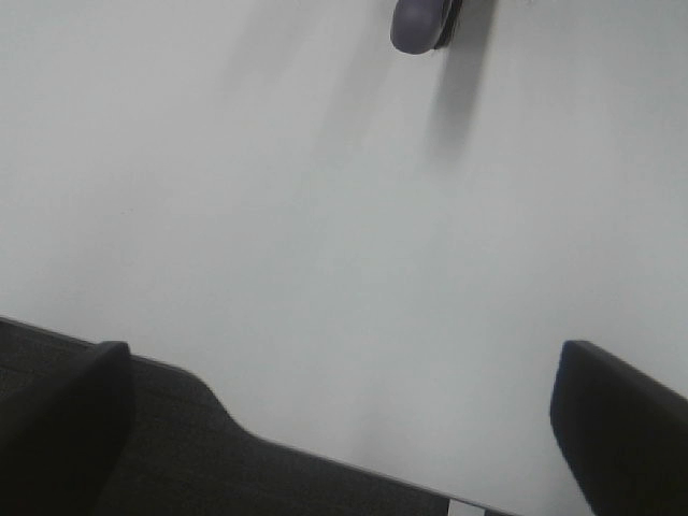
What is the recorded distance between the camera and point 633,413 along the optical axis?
0.093m

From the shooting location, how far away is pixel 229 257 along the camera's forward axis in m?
0.355

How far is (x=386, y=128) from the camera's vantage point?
1.344 feet

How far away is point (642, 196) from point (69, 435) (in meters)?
0.400

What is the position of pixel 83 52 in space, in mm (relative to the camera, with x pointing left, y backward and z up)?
(208, -433, 149)

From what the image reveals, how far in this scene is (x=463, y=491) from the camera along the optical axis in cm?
29.7

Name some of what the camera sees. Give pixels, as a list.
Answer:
- dark floor (161, 453)

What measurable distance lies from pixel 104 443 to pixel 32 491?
23 mm

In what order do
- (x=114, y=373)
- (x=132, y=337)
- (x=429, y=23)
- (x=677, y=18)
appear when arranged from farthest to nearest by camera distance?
(x=677, y=18), (x=132, y=337), (x=429, y=23), (x=114, y=373)

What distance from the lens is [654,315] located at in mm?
348

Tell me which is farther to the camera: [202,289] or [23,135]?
[23,135]

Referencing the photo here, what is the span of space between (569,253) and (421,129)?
13.9 cm

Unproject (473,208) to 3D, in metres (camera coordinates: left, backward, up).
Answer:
(-0.091, -0.380, 0.022)

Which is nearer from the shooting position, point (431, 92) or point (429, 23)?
point (429, 23)

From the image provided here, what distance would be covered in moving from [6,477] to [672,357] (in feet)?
1.190

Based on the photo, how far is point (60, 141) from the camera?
392 millimetres

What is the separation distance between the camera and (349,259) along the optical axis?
35.8 centimetres

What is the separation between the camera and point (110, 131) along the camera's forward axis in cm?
39.8
